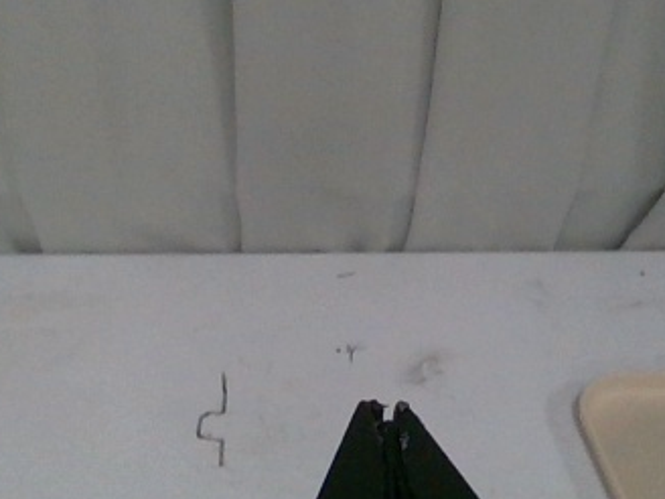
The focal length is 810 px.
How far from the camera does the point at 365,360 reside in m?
0.49

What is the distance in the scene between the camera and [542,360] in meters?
0.50

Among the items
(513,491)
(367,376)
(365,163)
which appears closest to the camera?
(513,491)

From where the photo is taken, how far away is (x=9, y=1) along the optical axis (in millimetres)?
444

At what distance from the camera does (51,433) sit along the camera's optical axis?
43.6cm

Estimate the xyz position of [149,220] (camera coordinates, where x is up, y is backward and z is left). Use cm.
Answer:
(2.0, -55.4, 12.7)

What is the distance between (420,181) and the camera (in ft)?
1.78

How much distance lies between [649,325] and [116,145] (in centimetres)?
36.1

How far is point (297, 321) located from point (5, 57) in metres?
0.24

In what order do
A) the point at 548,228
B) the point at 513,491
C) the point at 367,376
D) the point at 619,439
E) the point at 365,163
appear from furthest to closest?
the point at 548,228 > the point at 365,163 > the point at 367,376 > the point at 619,439 > the point at 513,491

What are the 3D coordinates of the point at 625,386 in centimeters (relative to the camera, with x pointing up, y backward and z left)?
(-7.8, -47.2, -16.7)

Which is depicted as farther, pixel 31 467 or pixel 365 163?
pixel 365 163

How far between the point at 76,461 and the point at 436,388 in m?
0.20

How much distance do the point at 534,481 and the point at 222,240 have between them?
0.878ft

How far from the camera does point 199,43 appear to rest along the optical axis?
0.47 m

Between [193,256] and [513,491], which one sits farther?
[193,256]

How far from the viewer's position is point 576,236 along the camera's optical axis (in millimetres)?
590

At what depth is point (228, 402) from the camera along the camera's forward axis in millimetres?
459

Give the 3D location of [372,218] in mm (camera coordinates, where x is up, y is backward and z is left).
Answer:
(22, -564, -27)

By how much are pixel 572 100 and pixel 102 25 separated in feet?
0.95

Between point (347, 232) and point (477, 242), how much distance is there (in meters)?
0.09

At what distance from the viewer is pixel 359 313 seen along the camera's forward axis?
0.53 meters

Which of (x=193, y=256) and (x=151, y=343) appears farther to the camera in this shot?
(x=193, y=256)
